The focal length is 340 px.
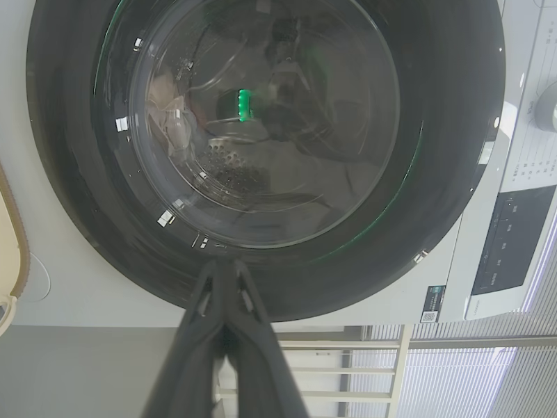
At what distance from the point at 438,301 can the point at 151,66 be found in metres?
0.484

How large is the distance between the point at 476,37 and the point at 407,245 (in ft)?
0.696

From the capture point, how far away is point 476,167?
1.225ft

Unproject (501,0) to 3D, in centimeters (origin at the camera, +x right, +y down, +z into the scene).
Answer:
(21.4, -20.2, 35.6)

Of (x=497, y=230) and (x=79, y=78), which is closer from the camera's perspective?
(x=79, y=78)

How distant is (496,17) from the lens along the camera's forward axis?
33.0cm

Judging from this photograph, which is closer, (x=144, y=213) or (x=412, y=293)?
(x=144, y=213)

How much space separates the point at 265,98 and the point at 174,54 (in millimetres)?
113

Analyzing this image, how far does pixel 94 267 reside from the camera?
460mm

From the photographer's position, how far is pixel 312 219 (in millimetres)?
427

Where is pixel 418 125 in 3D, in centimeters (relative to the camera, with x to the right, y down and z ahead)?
(14.4, -8.6, 37.4)

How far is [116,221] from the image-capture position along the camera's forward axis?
1.261 ft

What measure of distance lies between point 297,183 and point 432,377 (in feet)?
2.075

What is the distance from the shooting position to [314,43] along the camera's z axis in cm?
37.3

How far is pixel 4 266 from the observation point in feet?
1.330

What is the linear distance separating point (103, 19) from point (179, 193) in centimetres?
20.3

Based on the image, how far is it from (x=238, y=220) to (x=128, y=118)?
0.586 feet

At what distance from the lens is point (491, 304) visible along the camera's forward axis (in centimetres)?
51.3

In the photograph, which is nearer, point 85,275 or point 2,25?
point 2,25

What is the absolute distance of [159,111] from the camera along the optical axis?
0.396 m

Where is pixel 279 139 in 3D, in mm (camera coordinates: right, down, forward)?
(1, -82, 411)
